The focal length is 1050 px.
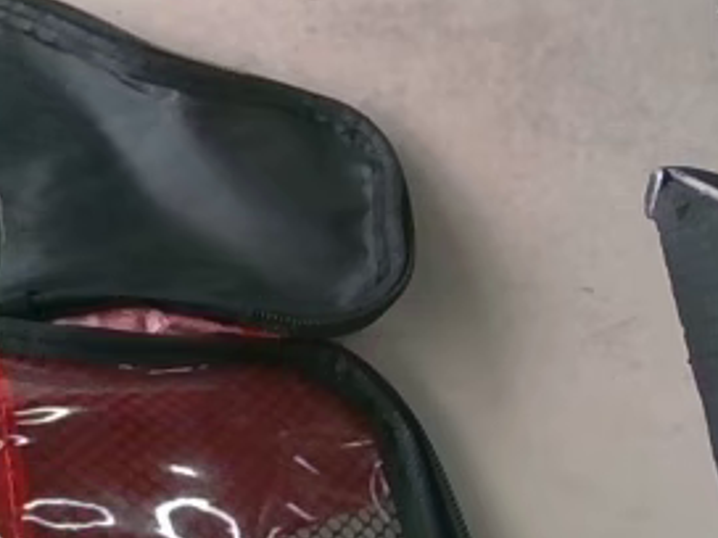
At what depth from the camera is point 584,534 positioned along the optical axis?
27.5 centimetres

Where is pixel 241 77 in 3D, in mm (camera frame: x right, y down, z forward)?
(-39, -64, 341)

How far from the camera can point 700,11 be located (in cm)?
42.0

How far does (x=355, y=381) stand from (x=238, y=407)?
3.2cm

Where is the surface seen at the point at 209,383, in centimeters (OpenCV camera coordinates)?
(-3.8, 2.9, 27.0)

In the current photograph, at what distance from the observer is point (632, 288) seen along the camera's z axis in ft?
1.08

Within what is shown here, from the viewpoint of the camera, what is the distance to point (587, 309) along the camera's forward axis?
0.32 metres

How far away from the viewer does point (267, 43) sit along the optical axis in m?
0.37

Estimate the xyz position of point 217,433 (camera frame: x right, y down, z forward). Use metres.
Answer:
(-0.035, 0.041, 0.262)

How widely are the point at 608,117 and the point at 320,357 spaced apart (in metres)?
0.16

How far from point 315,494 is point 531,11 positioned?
227mm

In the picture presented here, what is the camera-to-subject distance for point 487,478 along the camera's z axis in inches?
10.98

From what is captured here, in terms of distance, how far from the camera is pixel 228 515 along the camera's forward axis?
9.89 inches

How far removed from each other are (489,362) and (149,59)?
147 mm

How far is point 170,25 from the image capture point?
370 millimetres

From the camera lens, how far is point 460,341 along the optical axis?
0.30 m

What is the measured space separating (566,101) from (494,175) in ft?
0.16

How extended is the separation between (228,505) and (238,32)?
0.612 feet
